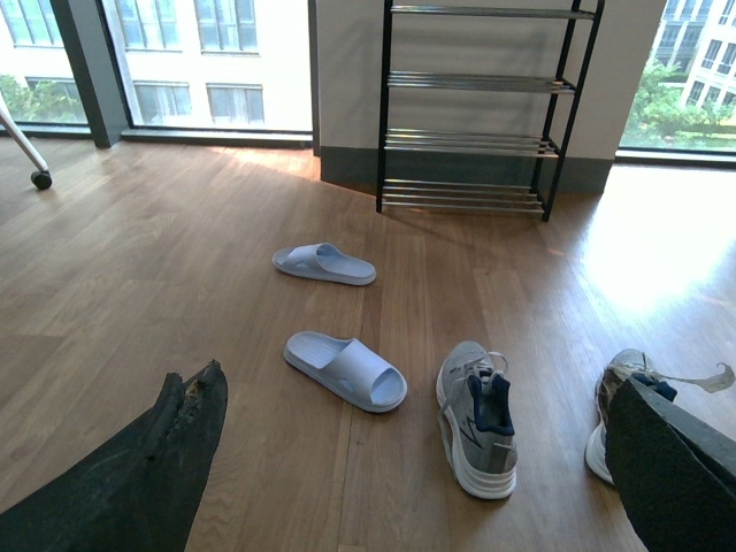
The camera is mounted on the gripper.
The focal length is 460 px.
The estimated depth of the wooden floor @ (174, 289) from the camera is 999 millimetres.
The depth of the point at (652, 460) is 83 millimetres.
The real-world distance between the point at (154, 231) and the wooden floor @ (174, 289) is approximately 324 millimetres.
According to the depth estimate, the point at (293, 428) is 699 millimetres from the camera.
